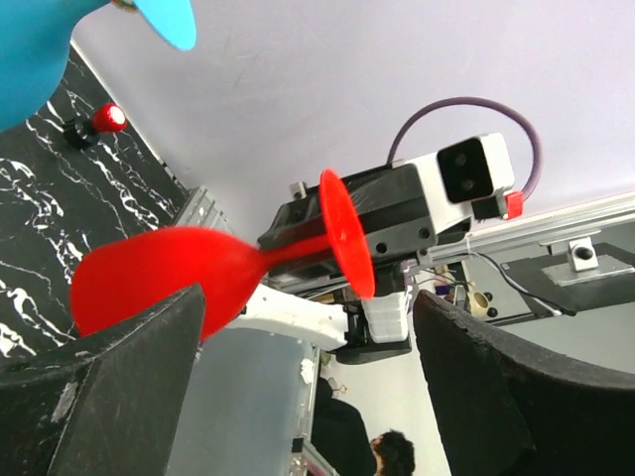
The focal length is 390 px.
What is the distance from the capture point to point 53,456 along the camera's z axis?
6.5 cm

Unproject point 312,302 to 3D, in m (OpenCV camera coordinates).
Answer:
(0.003, 0.093, 0.584)

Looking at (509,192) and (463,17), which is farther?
(463,17)

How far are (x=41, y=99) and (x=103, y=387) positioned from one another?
0.721 ft

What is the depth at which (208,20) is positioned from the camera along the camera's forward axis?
21.95 inches

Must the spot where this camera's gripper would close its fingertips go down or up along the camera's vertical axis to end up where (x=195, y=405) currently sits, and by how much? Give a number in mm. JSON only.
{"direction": "down", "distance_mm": 235}

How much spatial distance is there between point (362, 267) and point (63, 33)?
0.663 feet

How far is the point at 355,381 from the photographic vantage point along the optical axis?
2.217 m

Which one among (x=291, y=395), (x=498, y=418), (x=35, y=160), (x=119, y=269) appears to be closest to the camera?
(x=498, y=418)

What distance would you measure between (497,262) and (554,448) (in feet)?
2.636

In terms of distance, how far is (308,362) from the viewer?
0.986m

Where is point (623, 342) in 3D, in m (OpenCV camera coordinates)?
(1.869, 0.609, 2.290)

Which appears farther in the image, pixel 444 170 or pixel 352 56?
pixel 352 56

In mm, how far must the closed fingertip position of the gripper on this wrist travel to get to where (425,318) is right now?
47

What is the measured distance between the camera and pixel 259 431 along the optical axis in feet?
2.401

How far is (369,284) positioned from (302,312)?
36.3 cm

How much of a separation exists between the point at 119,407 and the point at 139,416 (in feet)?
0.036

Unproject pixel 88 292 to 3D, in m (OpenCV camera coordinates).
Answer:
(-0.131, 0.031, 0.229)

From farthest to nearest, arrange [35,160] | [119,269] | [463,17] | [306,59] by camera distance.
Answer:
[306,59]
[463,17]
[35,160]
[119,269]

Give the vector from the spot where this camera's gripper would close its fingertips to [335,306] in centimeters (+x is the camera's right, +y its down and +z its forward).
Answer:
(4.2, 8.5, 46.3)

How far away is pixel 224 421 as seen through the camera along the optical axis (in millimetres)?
648

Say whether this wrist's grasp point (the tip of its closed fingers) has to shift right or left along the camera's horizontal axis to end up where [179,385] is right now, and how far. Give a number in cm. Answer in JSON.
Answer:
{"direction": "left", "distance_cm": 3.8}

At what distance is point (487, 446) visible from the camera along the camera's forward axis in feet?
0.262

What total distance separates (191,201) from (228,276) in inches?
21.42

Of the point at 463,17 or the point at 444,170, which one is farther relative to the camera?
the point at 463,17

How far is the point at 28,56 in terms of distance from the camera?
0.646 feet

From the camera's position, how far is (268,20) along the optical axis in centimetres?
54.8
